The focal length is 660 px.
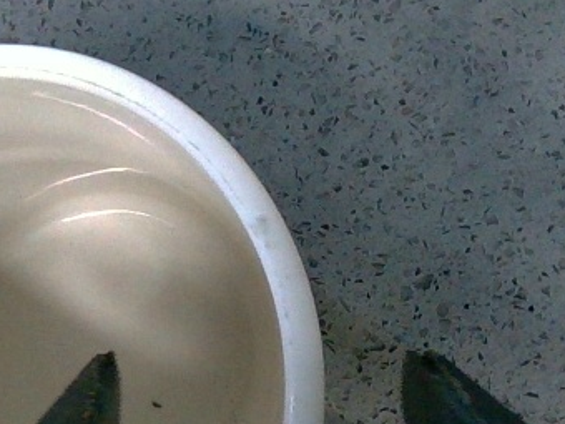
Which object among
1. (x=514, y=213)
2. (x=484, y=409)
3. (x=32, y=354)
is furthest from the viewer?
(x=514, y=213)

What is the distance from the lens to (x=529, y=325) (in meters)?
0.177

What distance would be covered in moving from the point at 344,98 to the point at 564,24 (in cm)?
6.3

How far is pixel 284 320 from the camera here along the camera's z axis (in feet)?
0.290

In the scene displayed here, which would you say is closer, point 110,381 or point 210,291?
point 110,381

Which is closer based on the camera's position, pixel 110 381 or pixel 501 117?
pixel 110 381

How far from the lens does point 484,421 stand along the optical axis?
0.085m

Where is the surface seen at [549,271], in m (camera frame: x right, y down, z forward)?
(0.067, 0.015, 0.180)

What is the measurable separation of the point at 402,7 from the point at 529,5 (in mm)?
34

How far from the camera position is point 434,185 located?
0.183 m

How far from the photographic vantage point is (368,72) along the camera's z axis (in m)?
0.189

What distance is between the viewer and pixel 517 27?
7.56 inches

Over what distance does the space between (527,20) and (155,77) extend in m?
0.104

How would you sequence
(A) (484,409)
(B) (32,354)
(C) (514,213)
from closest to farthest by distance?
(A) (484,409) → (B) (32,354) → (C) (514,213)

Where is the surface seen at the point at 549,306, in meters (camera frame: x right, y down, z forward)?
(0.067, 0.024, 0.178)

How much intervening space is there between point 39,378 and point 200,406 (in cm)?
4.2

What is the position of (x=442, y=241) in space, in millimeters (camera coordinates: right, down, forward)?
(41, 8, 181)

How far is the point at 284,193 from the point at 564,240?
0.072m

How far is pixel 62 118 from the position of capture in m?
0.106

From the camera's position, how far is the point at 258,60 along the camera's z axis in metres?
0.189

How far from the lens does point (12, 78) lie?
92 millimetres

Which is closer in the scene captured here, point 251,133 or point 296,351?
point 296,351

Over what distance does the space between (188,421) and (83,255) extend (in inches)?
1.98
